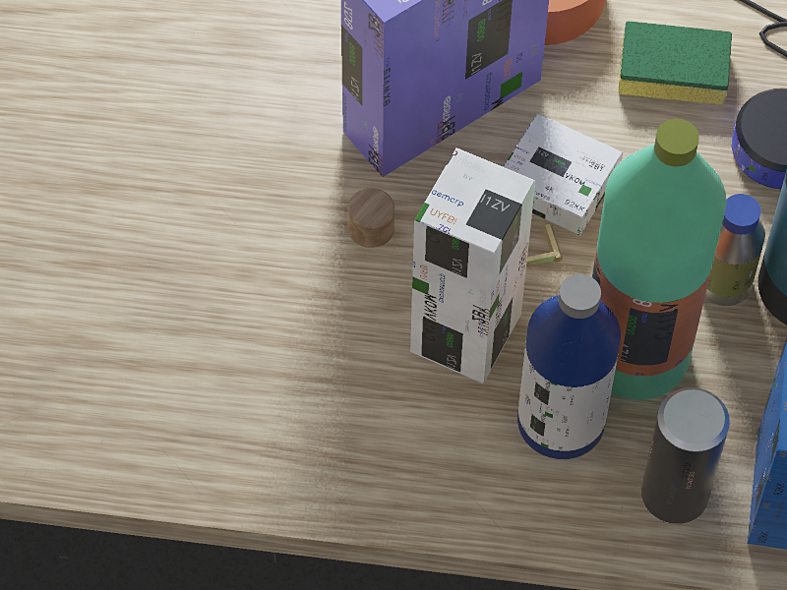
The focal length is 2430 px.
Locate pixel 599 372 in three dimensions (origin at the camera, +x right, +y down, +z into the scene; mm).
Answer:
(153, 57, 1804)

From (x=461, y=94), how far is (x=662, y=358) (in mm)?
299

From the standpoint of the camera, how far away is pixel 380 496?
6.234 feet

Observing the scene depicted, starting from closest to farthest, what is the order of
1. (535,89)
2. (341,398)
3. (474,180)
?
(474,180)
(341,398)
(535,89)

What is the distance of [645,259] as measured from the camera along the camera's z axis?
5.781 feet

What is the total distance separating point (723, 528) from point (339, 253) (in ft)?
1.281

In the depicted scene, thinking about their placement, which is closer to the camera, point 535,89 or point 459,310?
point 459,310

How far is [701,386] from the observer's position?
6.402ft

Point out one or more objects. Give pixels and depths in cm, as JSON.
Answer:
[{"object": "box", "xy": [564, 171], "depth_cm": 202.1}, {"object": "bottle", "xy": [737, 252], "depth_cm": 192.1}]

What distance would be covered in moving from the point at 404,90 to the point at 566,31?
0.700ft

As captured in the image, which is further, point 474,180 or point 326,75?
point 326,75

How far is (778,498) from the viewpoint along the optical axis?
5.927 ft

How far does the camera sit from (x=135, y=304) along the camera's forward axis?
6.514 ft

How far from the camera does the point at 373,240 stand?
2.003m

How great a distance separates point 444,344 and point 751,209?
263mm

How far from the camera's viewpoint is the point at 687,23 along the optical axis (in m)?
2.134

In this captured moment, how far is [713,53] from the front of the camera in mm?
2083

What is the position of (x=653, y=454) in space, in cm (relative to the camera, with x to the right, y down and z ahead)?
(19.5, 12.0, 182.4)
